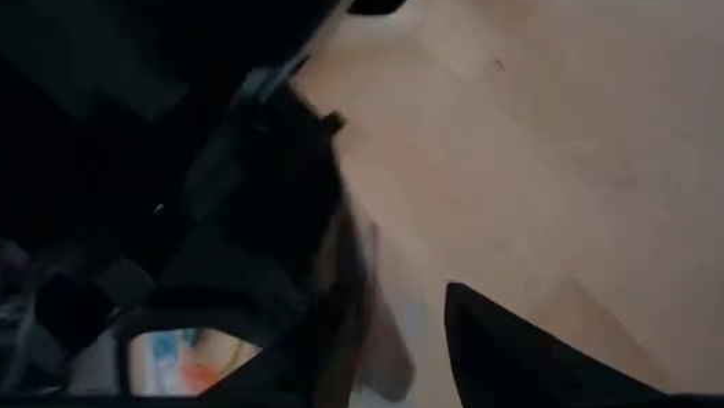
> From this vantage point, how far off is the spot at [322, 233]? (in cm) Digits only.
14.3
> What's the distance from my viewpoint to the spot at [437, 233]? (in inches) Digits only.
12.5
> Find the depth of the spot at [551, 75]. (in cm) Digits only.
28.9
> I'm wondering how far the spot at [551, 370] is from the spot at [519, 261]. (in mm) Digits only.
214
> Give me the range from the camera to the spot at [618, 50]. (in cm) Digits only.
26.1
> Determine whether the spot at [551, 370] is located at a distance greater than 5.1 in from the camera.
no
